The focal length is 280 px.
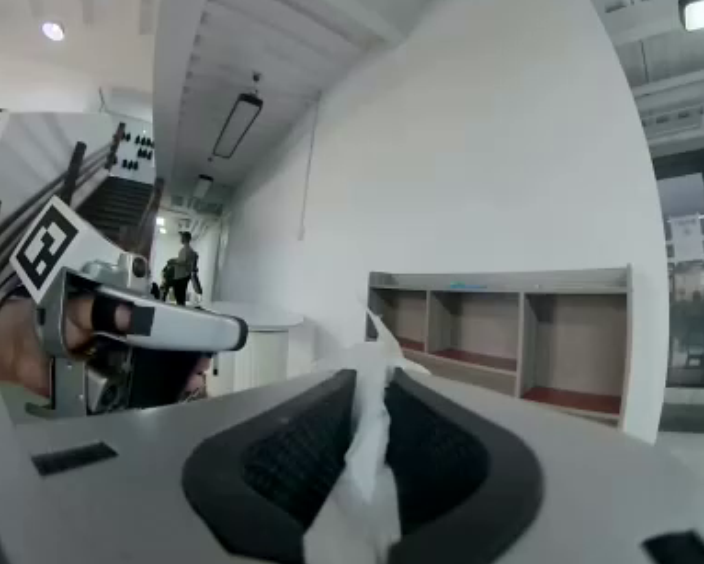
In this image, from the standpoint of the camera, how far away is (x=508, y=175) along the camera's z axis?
2.562ft

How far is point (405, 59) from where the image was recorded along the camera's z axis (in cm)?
122.2

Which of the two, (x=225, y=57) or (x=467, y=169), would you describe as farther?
(x=225, y=57)

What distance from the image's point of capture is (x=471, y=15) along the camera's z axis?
2.803ft

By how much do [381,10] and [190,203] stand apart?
535.7 centimetres

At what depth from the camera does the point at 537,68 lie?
25.74 inches

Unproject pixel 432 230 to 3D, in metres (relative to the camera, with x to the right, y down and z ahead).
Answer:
(0.318, -0.199, 1.043)

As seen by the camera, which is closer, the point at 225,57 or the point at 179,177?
the point at 225,57

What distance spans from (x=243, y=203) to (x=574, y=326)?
4.016 m

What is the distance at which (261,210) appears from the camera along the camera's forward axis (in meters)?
2.968

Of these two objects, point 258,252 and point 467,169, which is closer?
point 467,169

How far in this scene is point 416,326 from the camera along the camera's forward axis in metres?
1.063

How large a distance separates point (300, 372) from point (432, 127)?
5.481ft

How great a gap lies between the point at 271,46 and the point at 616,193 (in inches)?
88.44

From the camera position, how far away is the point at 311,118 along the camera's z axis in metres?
2.176

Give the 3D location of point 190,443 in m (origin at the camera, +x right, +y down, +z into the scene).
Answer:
(-0.035, 0.036, 0.054)

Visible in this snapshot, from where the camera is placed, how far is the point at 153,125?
2.314 m
